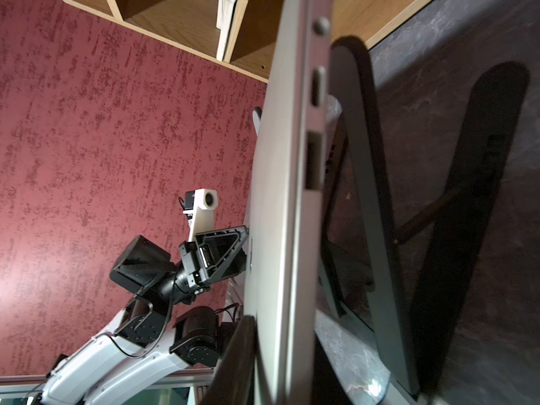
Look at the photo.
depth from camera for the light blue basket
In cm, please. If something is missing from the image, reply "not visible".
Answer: not visible
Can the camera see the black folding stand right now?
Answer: Yep
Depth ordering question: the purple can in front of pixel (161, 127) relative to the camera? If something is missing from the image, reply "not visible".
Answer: not visible
